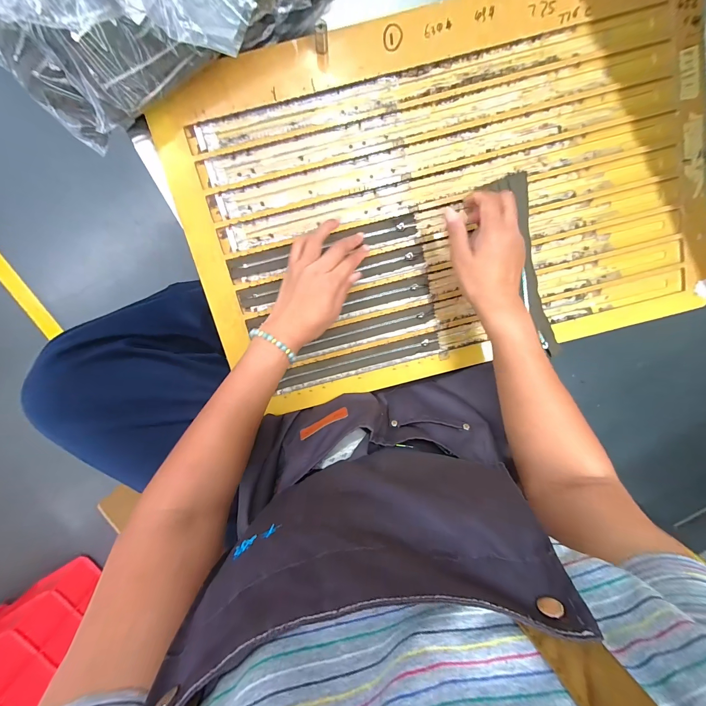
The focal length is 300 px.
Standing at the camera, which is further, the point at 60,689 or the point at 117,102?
the point at 117,102

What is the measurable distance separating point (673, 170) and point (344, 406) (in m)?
0.55

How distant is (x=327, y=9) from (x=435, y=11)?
0.14 meters

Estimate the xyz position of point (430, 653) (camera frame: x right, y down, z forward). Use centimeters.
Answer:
(4.1, 15.7, 15.8)

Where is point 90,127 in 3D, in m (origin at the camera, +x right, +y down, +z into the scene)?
(-0.312, -0.267, 0.360)

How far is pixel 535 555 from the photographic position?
184mm

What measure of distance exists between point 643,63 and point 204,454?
713 millimetres

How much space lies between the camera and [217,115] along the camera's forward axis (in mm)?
378

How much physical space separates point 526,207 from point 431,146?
0.494 feet

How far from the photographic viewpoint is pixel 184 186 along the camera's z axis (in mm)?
387

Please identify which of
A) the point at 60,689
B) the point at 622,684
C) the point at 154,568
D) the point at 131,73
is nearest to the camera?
the point at 622,684

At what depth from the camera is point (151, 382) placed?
0.39 m

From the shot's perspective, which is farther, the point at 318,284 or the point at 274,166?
the point at 274,166

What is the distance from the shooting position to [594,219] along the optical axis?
420 millimetres

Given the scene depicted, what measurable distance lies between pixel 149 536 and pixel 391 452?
9.51 inches

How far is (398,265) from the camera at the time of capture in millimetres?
421

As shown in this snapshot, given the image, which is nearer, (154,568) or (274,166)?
(154,568)

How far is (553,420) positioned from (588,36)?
1.600 feet

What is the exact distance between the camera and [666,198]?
418 mm

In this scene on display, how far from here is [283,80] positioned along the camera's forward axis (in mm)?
377

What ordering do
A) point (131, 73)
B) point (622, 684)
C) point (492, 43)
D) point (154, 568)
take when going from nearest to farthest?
1. point (622, 684)
2. point (154, 568)
3. point (131, 73)
4. point (492, 43)

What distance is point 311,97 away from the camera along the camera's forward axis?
384 mm

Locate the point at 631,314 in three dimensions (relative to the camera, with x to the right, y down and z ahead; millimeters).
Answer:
(405, -56, 440)
